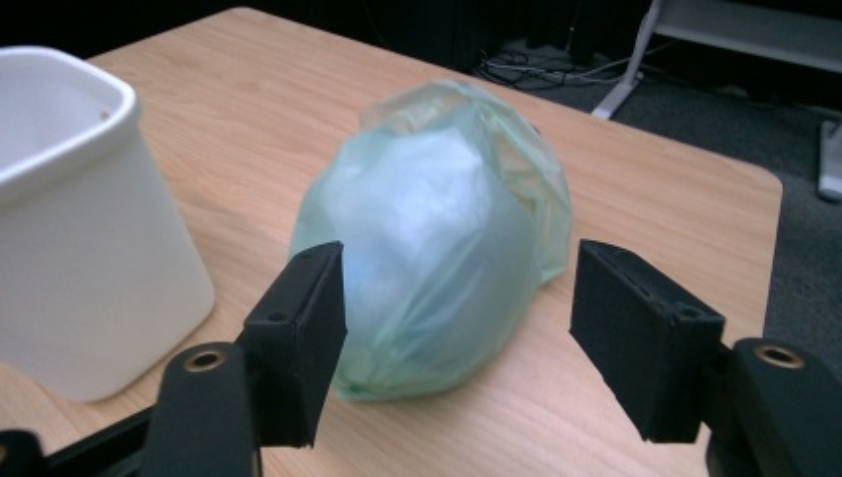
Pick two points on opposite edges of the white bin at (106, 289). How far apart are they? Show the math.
True span ≈ 18.4 cm
Opposite edges: (107, 74), (107, 396)
Span in the image = 396 − 74 = 322 px
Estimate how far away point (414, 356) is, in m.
0.196
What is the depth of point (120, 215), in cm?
21.1
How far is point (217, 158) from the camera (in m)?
0.430
